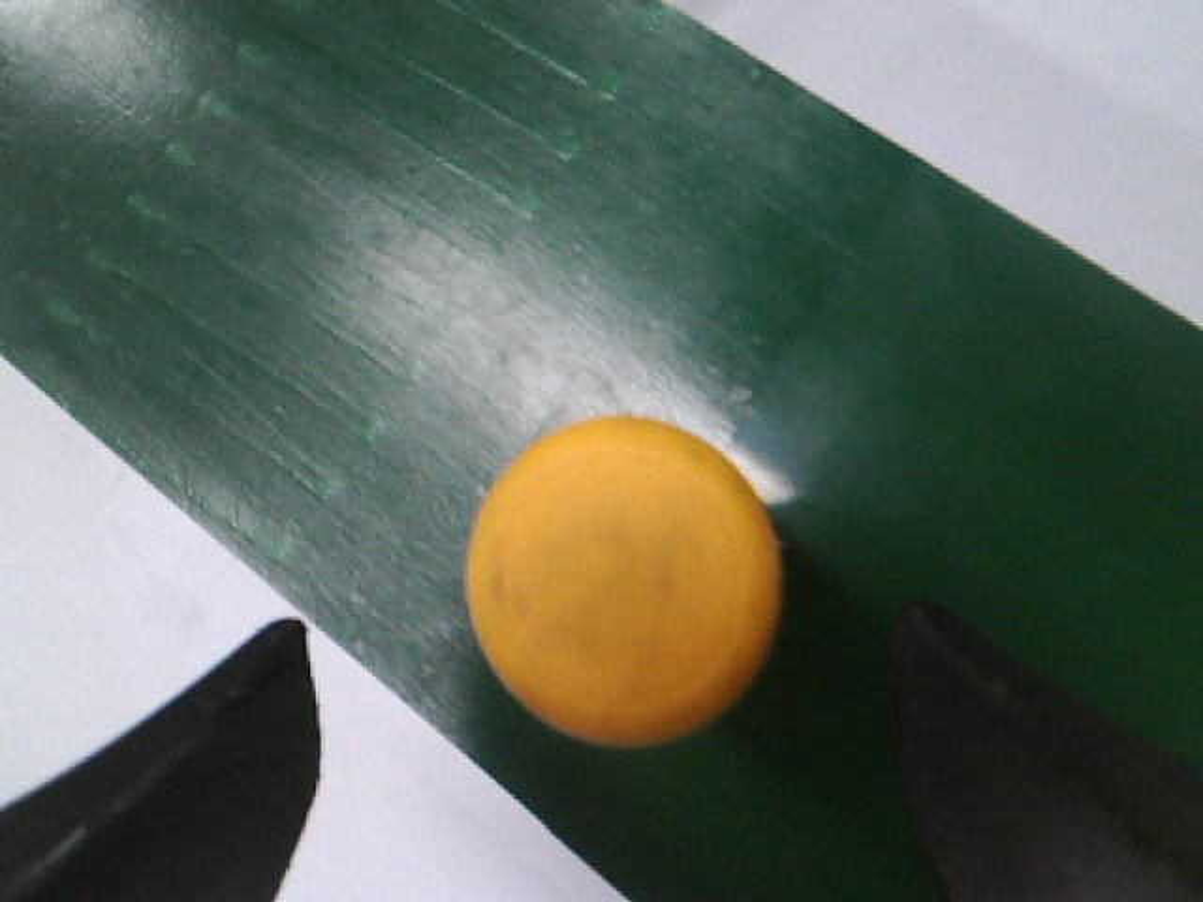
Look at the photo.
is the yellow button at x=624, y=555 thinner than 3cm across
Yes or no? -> No.
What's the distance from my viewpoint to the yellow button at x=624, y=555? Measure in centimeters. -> 11.4cm.
